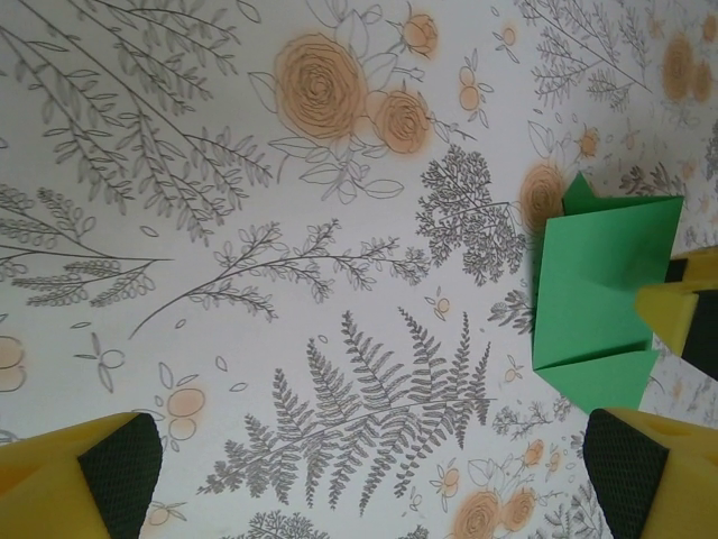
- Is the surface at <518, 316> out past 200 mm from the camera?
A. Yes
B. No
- A
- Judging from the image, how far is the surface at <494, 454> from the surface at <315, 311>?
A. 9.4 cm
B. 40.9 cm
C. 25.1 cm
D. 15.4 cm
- D
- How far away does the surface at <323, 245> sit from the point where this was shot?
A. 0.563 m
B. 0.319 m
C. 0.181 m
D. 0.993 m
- C
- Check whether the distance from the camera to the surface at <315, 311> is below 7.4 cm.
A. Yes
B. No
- B
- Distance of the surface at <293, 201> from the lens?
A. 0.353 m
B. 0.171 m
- B
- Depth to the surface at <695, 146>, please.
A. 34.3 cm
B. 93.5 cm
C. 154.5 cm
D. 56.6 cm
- A
